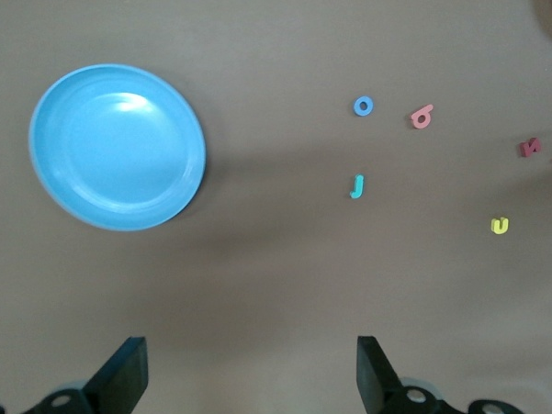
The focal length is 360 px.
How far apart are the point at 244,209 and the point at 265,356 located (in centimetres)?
24.5

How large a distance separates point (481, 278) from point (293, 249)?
320 mm

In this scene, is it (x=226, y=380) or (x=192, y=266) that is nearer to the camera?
(x=192, y=266)

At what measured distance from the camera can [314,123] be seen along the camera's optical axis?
46.8cm

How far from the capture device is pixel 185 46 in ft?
1.381

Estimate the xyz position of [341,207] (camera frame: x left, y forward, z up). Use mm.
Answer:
(-93, 506, -1)

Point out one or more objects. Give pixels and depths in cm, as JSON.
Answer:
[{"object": "blue plate", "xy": [117, 147], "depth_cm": 43.7}]

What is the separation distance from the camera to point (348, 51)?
0.447 meters

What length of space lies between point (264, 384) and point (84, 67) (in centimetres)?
51.7

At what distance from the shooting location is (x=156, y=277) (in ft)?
1.631

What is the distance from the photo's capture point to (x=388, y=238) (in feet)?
1.738

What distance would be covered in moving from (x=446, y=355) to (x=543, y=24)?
52.2 cm

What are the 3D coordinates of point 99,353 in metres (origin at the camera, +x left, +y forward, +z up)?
(0.260, 0.518, -0.216)

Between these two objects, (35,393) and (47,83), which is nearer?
(47,83)

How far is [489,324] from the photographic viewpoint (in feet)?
1.978

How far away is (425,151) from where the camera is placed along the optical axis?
50.0cm

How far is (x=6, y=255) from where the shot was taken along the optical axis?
0.461 m

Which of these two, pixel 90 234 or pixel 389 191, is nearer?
pixel 90 234
